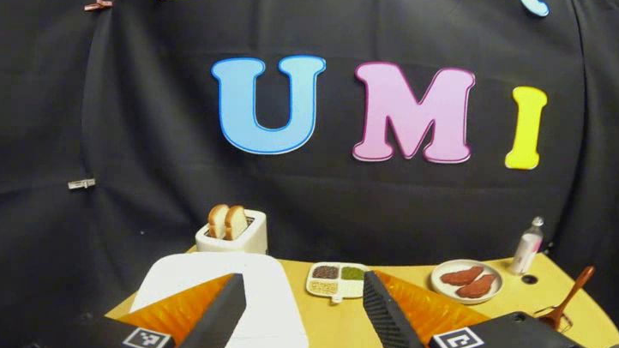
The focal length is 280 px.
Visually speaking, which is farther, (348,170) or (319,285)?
(348,170)

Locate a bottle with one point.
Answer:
(527,246)

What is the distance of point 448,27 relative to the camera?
0.639m

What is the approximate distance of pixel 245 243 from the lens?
2.096 feet

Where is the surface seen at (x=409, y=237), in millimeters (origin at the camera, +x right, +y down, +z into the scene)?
(306, 223, 786)

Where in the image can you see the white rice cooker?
[252,318]

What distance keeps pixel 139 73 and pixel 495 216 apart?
50.53 inches

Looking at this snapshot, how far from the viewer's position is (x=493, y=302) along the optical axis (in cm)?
50.6

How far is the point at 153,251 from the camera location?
0.894 m

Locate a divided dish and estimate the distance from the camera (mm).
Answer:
[336, 279], 667 mm

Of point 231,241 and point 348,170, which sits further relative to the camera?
point 348,170

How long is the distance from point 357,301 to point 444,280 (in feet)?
0.804

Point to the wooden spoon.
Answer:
(569, 298)

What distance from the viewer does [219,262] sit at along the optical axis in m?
0.478

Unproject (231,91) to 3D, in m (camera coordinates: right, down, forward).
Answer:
(-0.227, -0.273, 0.746)

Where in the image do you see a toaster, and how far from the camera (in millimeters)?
[232, 232], 649 millimeters

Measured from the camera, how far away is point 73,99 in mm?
632

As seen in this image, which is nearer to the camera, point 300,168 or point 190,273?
point 190,273

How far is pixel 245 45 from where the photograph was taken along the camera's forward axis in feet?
2.339

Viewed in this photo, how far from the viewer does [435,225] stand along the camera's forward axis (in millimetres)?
770

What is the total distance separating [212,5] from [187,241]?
0.915m

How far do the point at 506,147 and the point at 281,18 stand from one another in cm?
82.4
